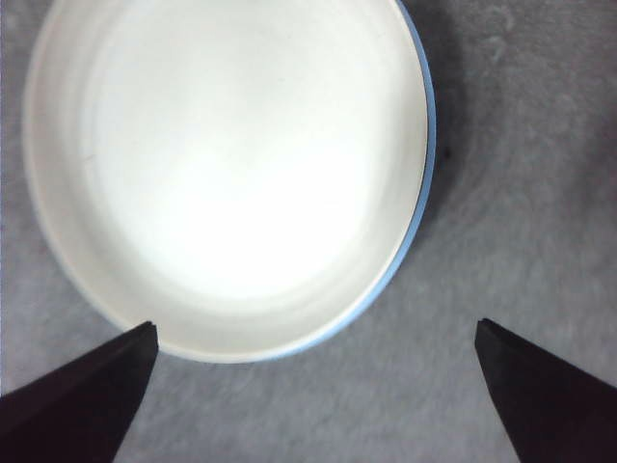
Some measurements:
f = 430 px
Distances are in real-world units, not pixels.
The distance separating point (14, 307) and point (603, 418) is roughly 0.352 m.
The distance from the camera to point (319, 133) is 0.208 m.
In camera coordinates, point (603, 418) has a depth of 0.075 m.
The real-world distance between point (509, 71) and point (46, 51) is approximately 0.232 m.
